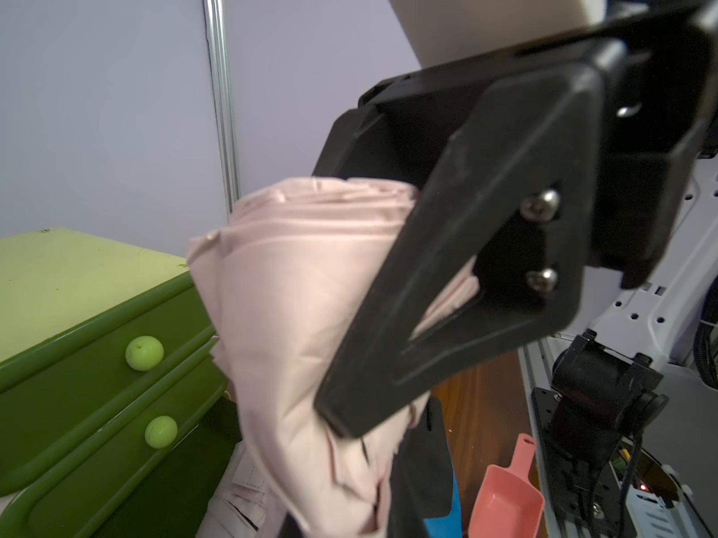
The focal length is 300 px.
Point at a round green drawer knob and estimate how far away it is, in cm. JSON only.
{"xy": [143, 353], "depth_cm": 21.6}
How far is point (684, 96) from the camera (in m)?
0.07
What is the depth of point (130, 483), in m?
0.24
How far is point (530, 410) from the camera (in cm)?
44.1
